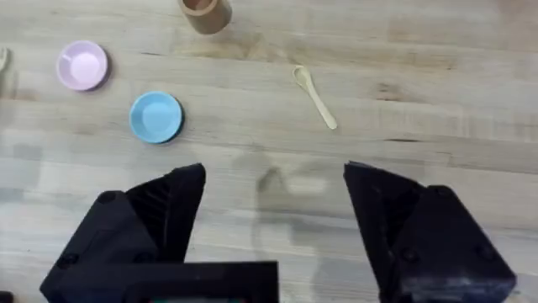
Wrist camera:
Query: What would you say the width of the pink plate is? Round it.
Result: 3 in.
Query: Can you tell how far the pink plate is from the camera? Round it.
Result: 19 in.
